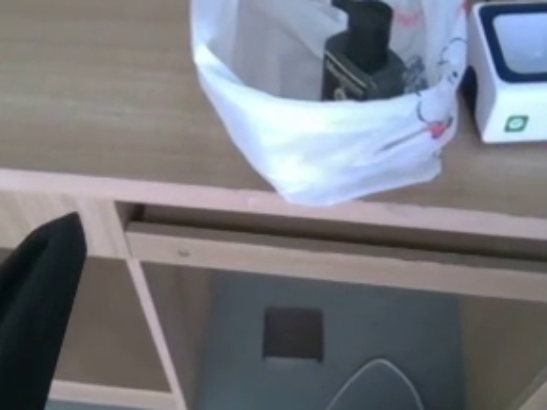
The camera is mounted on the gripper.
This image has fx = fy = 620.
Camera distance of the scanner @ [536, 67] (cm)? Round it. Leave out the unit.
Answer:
53
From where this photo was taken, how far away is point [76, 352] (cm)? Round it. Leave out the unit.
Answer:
104
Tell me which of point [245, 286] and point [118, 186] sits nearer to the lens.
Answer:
point [118, 186]
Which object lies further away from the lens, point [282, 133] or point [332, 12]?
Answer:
point [332, 12]
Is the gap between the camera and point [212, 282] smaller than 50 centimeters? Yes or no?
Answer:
No.
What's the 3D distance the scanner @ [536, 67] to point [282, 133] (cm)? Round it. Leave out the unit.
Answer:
24
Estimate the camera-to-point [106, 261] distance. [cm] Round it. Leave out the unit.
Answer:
113
